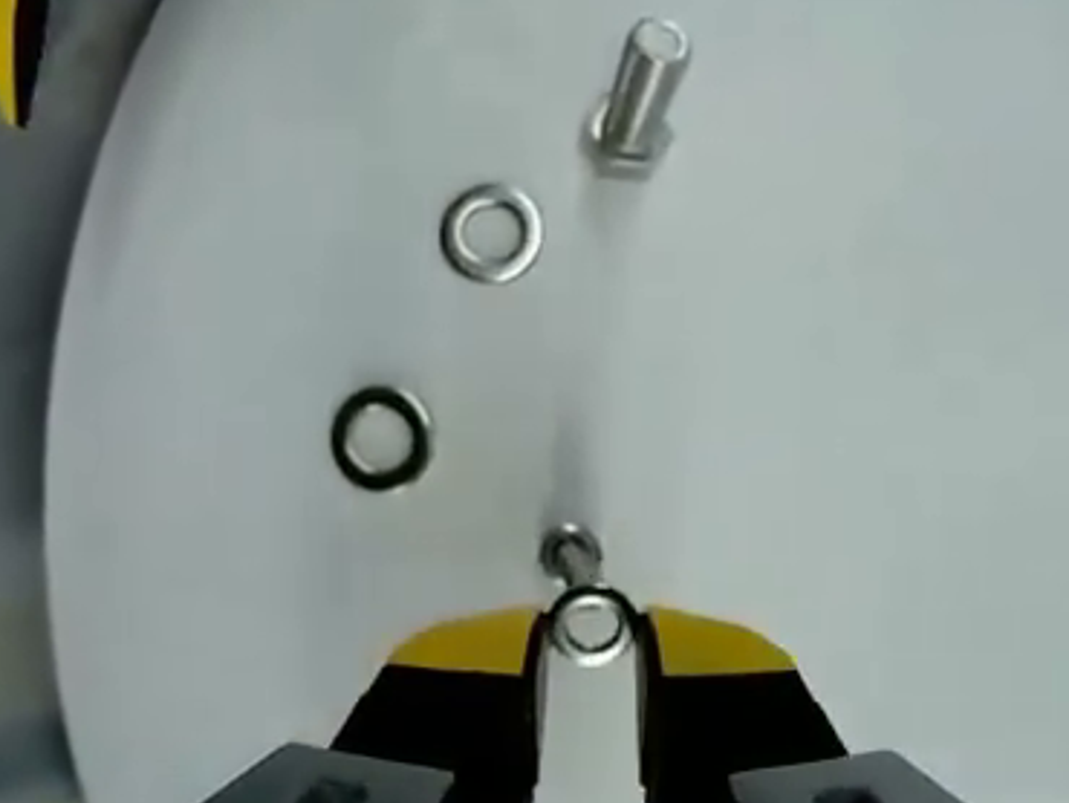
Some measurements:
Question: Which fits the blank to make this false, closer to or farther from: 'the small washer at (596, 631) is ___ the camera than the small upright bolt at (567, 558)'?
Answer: farther from

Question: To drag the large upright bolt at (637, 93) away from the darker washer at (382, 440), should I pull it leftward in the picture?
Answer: no

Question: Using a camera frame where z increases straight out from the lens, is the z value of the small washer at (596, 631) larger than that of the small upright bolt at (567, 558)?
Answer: no

